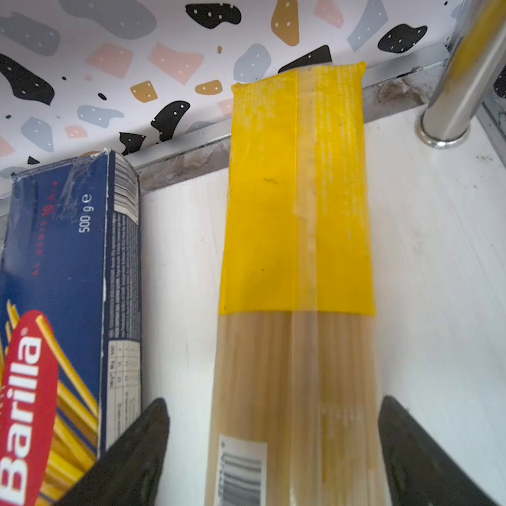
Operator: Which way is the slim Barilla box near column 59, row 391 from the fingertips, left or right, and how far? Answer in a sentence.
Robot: In the left-right direction, the slim Barilla box near column 59, row 391 is displaced from the claw by 9.5 centimeters left.
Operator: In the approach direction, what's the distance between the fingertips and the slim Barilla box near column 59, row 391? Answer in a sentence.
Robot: The axial distance from the jaws to the slim Barilla box near column 59, row 391 is 2.2 centimeters.
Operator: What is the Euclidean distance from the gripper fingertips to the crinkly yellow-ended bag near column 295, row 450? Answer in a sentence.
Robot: From the fingertips, the distance to the crinkly yellow-ended bag near column 295, row 450 comes to 2.8 centimeters.
